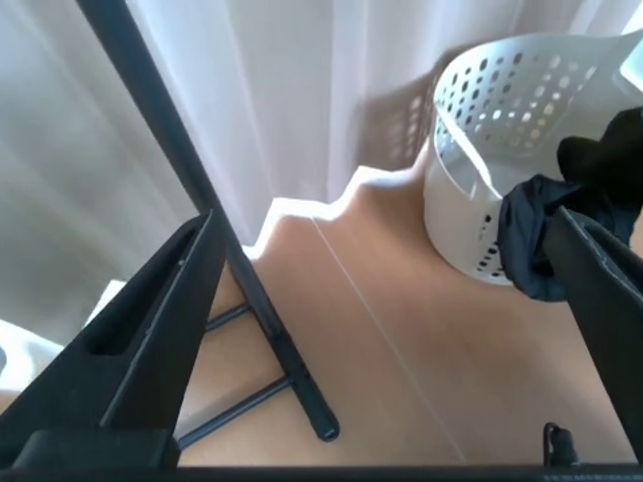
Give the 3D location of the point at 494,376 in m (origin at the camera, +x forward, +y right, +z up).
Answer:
(0.801, 0.323, -0.254)

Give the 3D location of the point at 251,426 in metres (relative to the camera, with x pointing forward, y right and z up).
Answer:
(0.791, -0.123, -0.328)

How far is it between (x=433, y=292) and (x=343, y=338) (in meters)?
0.205

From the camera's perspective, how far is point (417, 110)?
843mm

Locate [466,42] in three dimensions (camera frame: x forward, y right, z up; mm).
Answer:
(747, 252, 345)

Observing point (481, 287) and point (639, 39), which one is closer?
point (639, 39)

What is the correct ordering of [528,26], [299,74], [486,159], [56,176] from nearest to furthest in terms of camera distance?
[56,176] < [299,74] < [528,26] < [486,159]

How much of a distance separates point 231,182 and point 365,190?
372 millimetres

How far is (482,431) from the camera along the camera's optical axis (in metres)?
0.757

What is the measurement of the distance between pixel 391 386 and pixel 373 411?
5.7 centimetres

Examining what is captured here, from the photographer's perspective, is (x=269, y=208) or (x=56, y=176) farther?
(x=269, y=208)

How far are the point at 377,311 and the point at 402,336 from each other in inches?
2.78

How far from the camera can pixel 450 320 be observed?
857mm

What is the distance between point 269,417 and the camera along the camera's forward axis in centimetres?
79.6

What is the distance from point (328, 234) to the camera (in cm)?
96.7

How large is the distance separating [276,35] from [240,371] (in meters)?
0.579

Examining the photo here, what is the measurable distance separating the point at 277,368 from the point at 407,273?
32.0 cm

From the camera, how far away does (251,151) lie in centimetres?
78.5

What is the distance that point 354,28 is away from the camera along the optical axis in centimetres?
63.8

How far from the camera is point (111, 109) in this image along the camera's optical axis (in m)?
0.590

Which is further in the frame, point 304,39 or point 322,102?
point 322,102

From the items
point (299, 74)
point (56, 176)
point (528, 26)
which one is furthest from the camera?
point (528, 26)

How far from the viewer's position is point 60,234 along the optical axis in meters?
0.695
